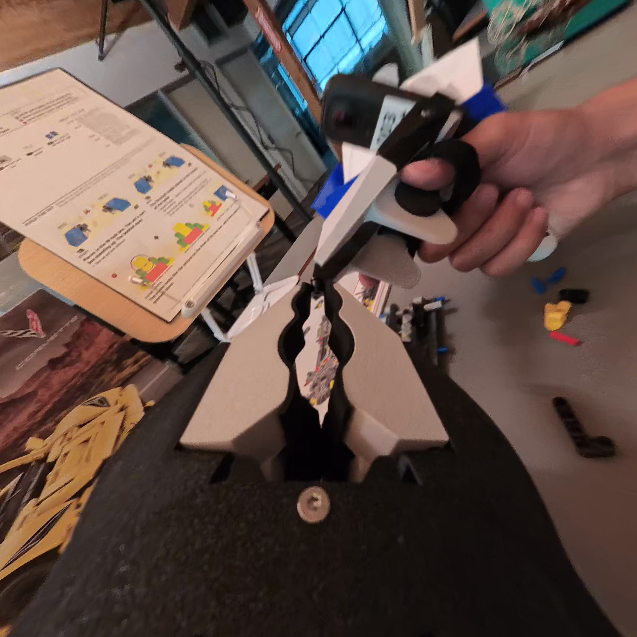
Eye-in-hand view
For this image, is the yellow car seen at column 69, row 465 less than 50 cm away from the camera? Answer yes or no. Yes.
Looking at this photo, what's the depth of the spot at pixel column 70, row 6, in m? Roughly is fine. 3.00 m.
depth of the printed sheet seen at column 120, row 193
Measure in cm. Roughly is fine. 43 cm.
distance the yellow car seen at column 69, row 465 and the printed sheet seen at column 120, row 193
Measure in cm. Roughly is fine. 39 cm.
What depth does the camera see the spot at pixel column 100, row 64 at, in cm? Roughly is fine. 320 cm.
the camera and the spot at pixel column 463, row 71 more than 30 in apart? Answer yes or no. No.
